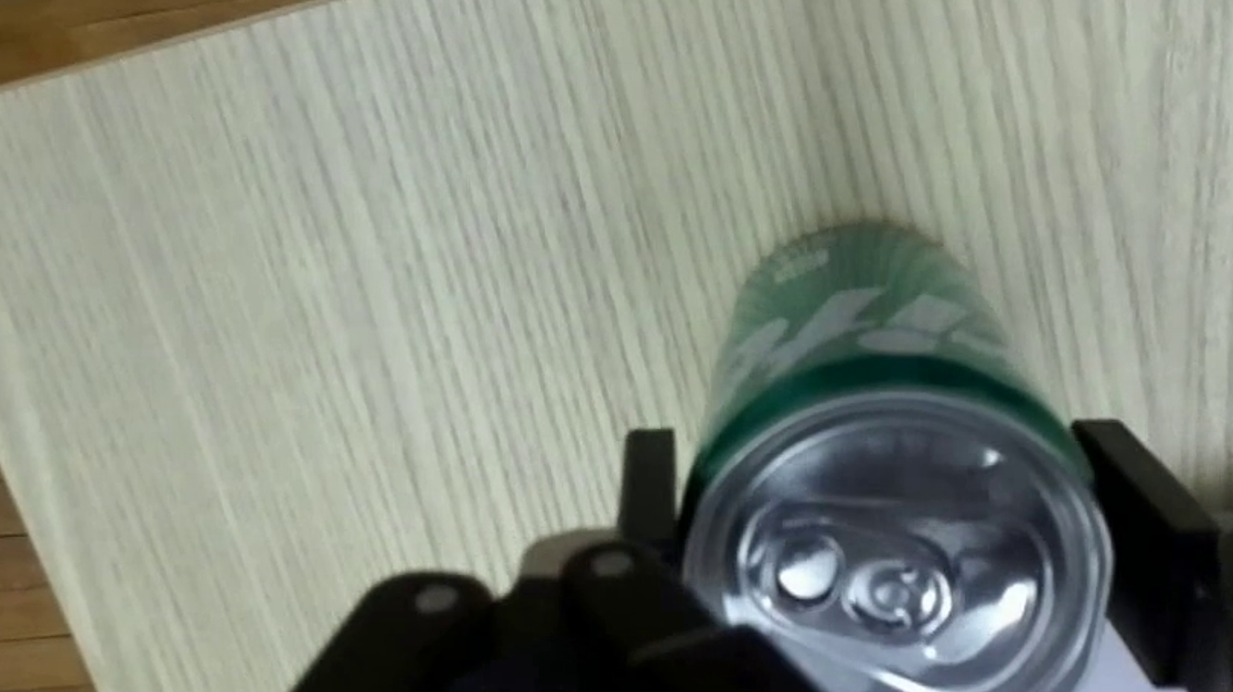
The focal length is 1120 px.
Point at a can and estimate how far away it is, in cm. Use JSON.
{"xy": [900, 545], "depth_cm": 14.0}
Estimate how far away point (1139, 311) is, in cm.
24.0
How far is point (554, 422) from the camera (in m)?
0.264
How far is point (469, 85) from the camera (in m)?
0.244
